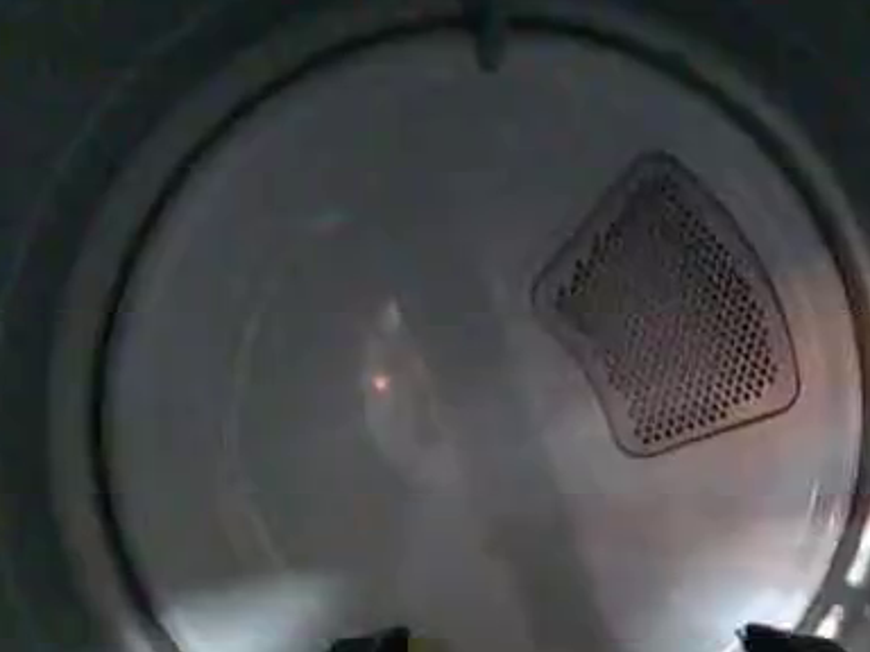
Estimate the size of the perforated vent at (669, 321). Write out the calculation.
Actual size ≈ 22.1 cm
Endpoints: (598, 204), (734, 426)
Apparent size = sqrt((734 - 598)^2 + (426 - 204)^2) = 260 px
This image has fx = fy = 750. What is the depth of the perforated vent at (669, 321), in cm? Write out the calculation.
Depth = focal length * actual size / apparent size = 750 * 22.1 / 260 = 63.8 cm
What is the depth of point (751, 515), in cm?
66.0
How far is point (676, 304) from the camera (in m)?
0.628
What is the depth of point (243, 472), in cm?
60.9
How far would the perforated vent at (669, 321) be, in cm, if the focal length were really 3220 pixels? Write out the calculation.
Depth = focal length * actual size / apparent size = 3220 * 22.1 / 260 = 273.7 cm
